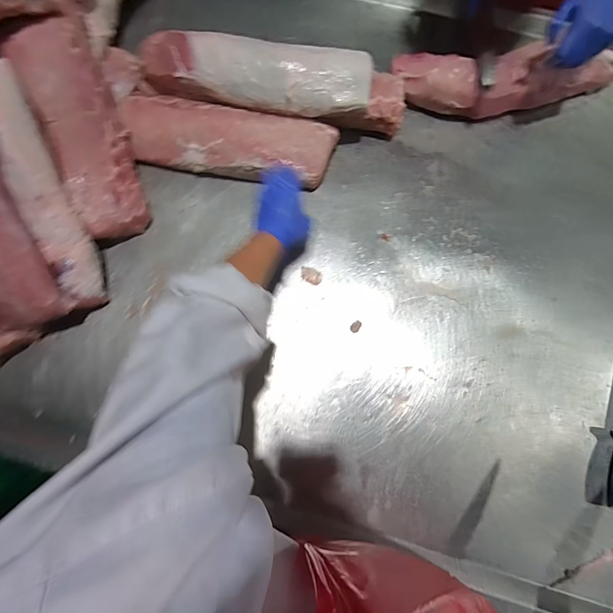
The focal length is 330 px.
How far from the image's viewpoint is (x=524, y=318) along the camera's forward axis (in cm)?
60.8

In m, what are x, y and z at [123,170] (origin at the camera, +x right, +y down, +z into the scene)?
(-0.344, -0.255, 0.617)

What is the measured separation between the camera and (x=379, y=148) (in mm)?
686

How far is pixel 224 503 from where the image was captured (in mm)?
193

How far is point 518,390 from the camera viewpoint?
575 mm

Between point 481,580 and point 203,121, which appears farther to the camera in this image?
point 203,121

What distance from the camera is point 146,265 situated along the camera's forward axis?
2.063 feet

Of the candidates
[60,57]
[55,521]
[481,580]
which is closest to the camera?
[55,521]

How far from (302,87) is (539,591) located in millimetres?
913

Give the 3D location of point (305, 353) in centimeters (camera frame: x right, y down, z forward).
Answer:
(-0.2, 8.6, 59.2)

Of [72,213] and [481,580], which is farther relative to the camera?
[72,213]

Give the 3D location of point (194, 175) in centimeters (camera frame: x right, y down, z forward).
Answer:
(-22.9, -26.7, 67.5)

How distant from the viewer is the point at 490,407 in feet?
1.864

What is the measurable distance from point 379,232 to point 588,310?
407mm

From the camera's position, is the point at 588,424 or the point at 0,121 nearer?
the point at 0,121

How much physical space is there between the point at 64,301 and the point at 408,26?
35.27 inches

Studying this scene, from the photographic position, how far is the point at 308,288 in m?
0.619

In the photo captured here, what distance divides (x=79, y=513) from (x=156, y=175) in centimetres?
66.3

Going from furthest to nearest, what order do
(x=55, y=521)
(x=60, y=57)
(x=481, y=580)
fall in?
(x=60, y=57) > (x=481, y=580) > (x=55, y=521)

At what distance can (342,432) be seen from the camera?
0.557m

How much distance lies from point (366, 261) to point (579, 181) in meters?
0.485

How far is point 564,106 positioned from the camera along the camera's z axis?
2.324ft

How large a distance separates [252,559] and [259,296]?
25.5 cm
